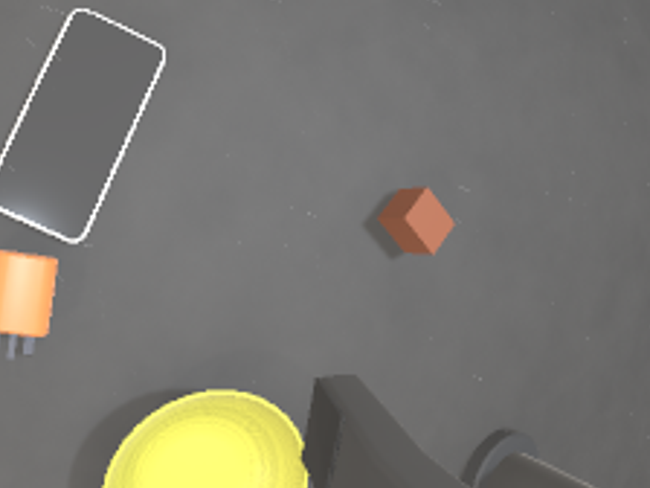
which is nearer, the plug at column 18, row 297 or the block at column 416, row 222 The plug.
which is nearer, point column 15, row 236 or point column 549, row 454 Point column 15, row 236.
which is nearer, the phone at column 76, row 126 or point column 538, row 405 The phone at column 76, row 126.
which is nearer, point column 393, row 320 or point column 190, row 85 Point column 190, row 85.
how far away is point column 277, row 413 from the camera in this shot 40.4 cm.
